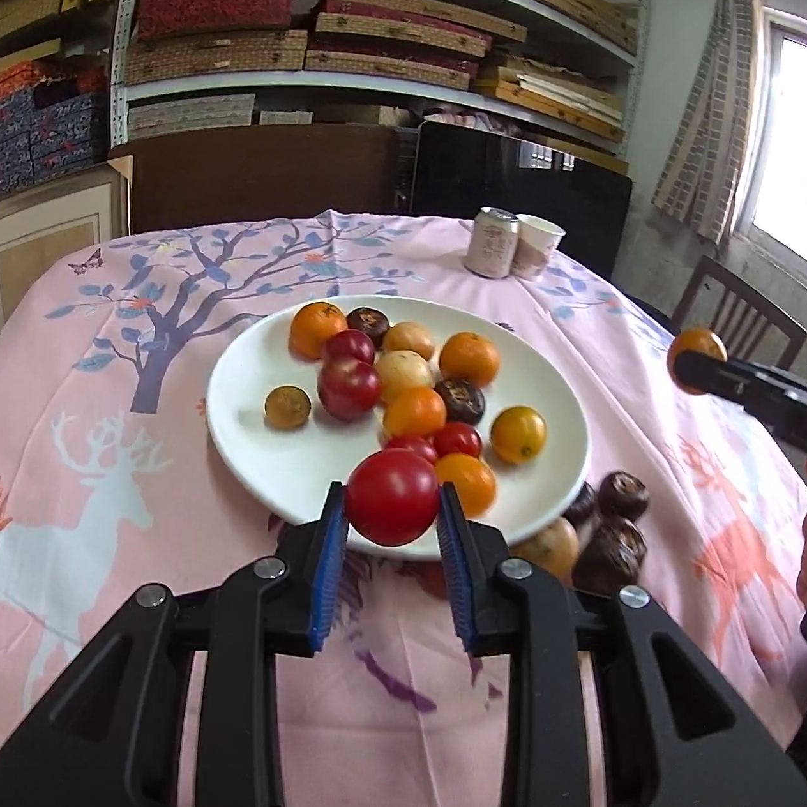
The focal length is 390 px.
Quick one: in the image, is the paper cup at pixel (540,235) right of the red cherry tomato at pixel (391,500) or left of it?
Right.

Moving the paper cup at pixel (540,235) horizontally to reach the white plate at pixel (288,468): right or left?
Left.

Determine whether the paper cup at pixel (540,235) is down or up from the red cherry tomato at pixel (391,500) in the image.
Up.

quick one: in the image, would the white plate at pixel (288,468) go down or up to get to the paper cup at pixel (540,235)?
Up.

Against the white plate at pixel (288,468), is the yellow-orange tomato at pixel (472,477) positioned right or left in this shot?
Right.

With the gripper camera view in mind, would the red cherry tomato at pixel (391,500) be narrower than 11 millimetres?
No.

